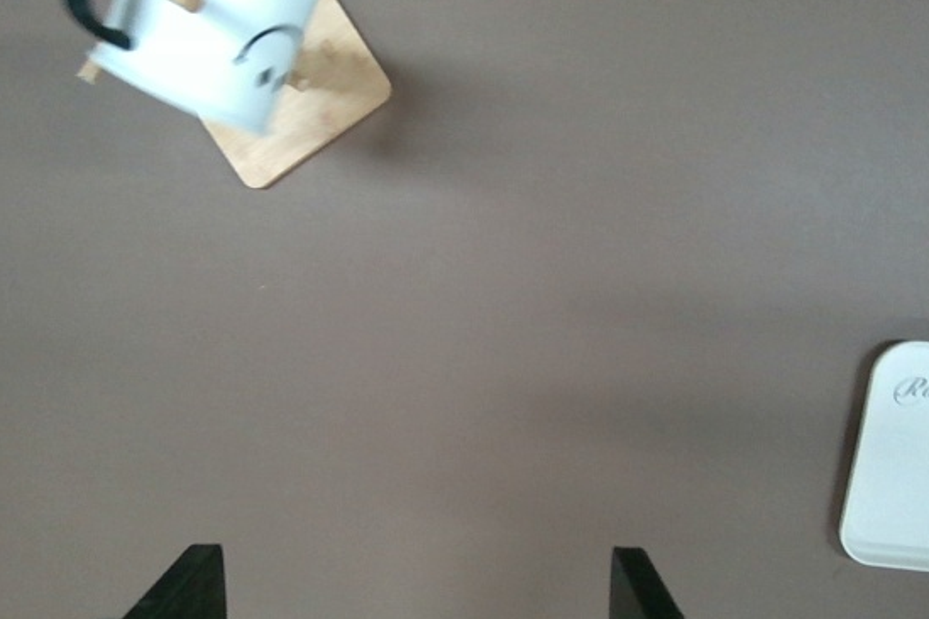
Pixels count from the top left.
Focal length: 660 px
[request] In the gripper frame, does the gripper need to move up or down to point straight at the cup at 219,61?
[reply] In the end effector's frame, pointing straight at the cup at 219,61 requires the gripper to move up.
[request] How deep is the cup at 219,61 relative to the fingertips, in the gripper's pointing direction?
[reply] The axial distance from the jaws to the cup at 219,61 is 6.7 in.
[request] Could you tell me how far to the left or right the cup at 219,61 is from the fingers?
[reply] The arm's lateral step to align the jaws with the cup at 219,61 is 4.2 in left.
